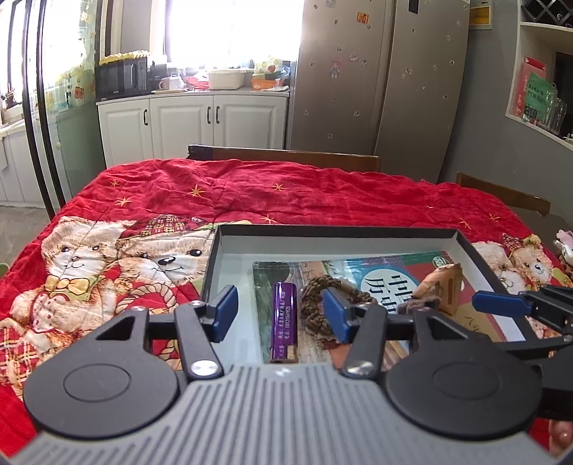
Given the fridge at pixel x=379, y=78 and the red teddy-bear quilt at pixel x=250, y=193, the farther one from the lens is the fridge.
The z-distance from the camera to the shallow black box at pixel x=336, y=230 is 30.0 centimeters.
The range from the camera to the purple lighter at pixel x=284, y=320 is 21.3 centimeters.
Comparing the spot at pixel x=95, y=238 with the brown snack packet at pixel x=442, y=282, the object at greater depth is the spot at pixel x=95, y=238.
